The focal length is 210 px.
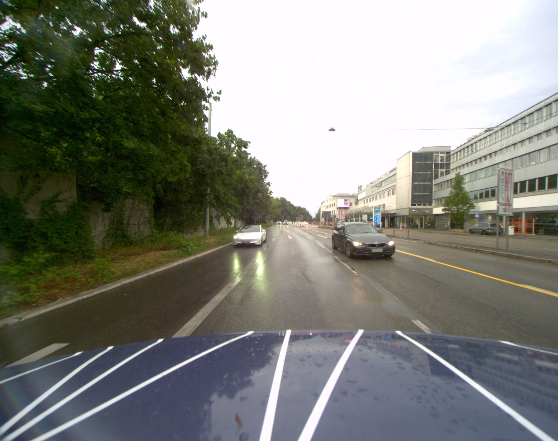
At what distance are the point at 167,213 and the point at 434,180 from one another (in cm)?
5739

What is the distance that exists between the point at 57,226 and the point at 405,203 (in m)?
60.5

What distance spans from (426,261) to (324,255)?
13.3 feet

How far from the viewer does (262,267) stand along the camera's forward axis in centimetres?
804

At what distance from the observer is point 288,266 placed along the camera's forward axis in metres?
7.90

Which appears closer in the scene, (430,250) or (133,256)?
(133,256)

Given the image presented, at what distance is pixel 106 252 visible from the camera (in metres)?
10.4

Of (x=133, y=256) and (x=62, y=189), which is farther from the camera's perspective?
(x=133, y=256)

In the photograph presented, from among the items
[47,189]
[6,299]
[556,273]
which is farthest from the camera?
[47,189]

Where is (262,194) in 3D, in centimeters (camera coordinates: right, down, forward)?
(-291, -460, 3825)

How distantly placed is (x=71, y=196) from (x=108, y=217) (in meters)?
3.87

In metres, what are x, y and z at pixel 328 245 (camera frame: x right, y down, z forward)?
(3.37, 1.65, 14.04)

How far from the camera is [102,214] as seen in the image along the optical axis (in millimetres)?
10205

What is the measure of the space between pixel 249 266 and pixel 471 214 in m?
45.7

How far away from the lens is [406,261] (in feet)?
27.2

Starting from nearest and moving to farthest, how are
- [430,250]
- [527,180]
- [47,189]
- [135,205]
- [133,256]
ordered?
[47,189] → [133,256] → [430,250] → [135,205] → [527,180]

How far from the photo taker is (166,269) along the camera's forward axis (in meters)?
7.98

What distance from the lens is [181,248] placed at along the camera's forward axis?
1143cm

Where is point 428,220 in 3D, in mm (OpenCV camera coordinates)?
(41894, -102, 57306)

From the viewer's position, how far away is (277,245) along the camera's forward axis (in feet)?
48.5

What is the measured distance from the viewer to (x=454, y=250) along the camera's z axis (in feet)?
34.9

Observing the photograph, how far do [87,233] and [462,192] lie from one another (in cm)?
4709

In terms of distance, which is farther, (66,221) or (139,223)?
(139,223)
